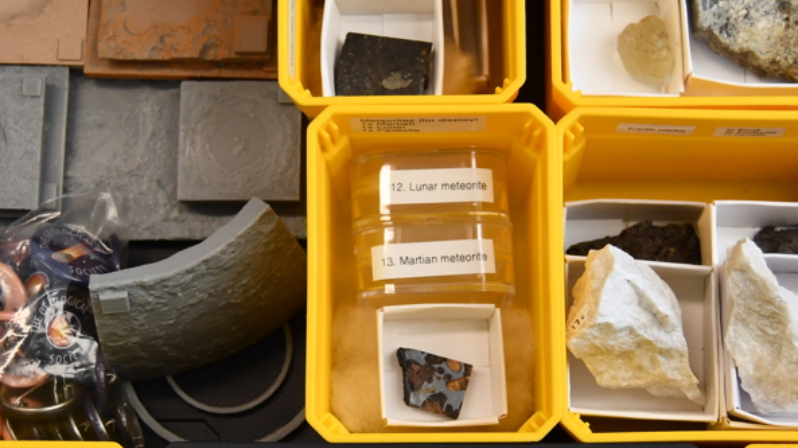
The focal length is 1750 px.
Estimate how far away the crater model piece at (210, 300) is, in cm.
63.3
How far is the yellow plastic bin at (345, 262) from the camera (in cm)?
61.1
